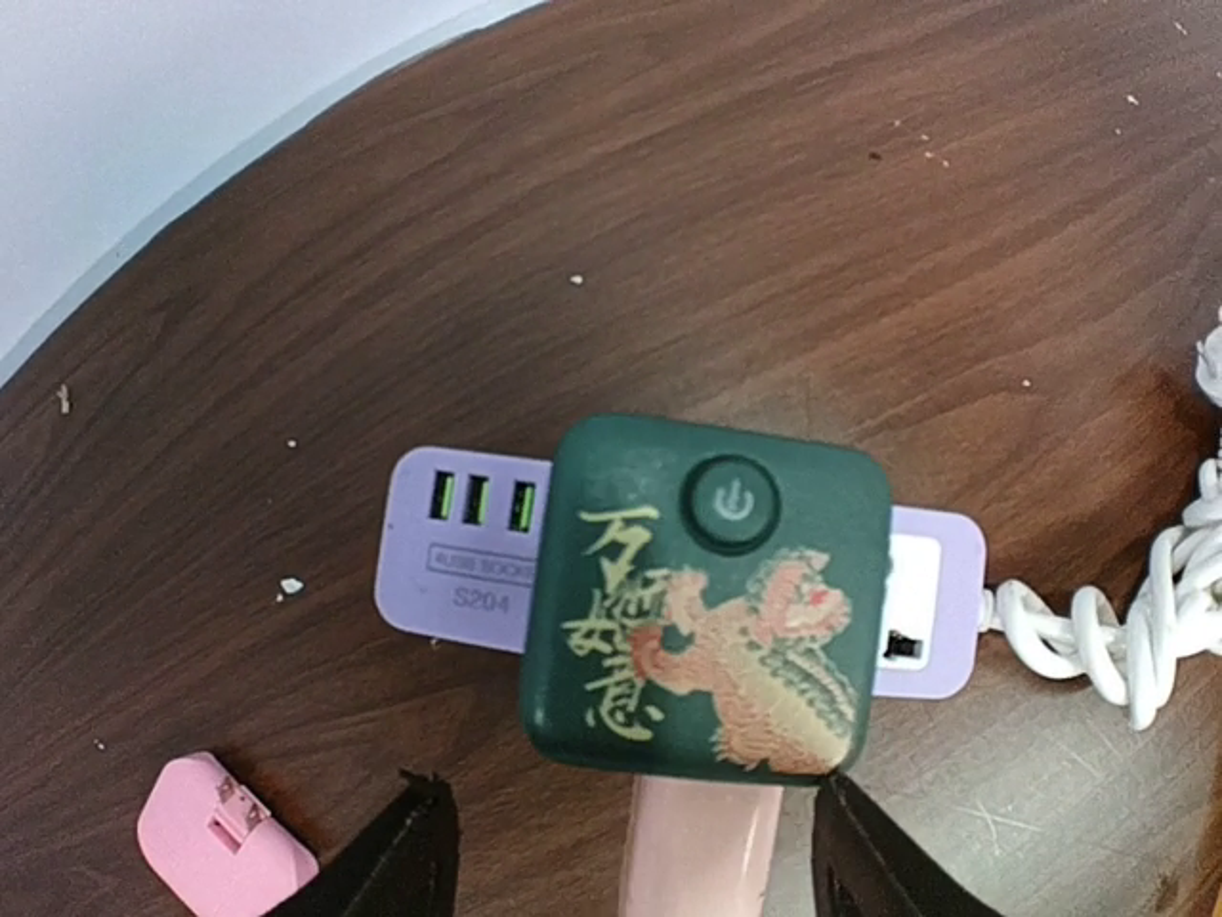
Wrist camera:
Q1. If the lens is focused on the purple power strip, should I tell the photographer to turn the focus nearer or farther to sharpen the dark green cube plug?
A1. Nearer

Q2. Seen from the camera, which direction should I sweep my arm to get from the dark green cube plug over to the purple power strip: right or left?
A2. Left

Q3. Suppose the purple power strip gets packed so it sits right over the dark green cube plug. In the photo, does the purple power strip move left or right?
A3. Right

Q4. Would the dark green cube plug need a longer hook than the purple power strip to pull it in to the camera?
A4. No

